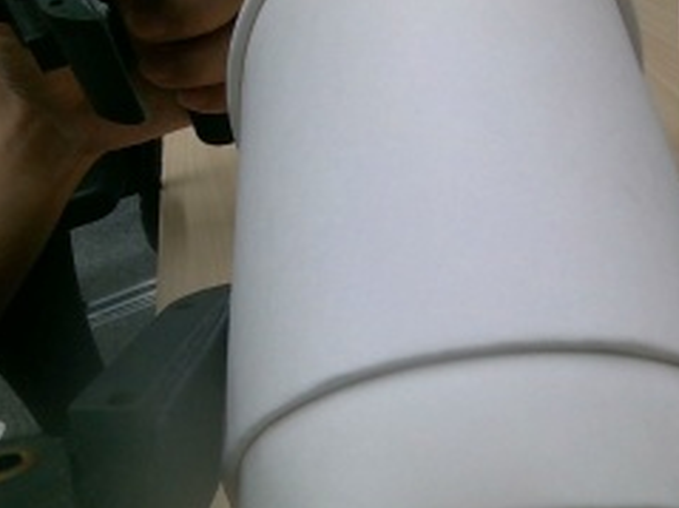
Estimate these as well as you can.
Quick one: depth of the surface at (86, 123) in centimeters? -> 25.1
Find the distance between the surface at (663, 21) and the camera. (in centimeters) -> 34.5
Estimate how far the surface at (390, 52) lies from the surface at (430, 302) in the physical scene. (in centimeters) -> 3.2
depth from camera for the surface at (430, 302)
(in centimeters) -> 5.2
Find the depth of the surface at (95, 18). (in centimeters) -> 11.5
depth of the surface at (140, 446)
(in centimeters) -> 5.9
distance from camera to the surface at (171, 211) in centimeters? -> 35.0
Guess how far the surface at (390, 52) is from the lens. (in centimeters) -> 7.0
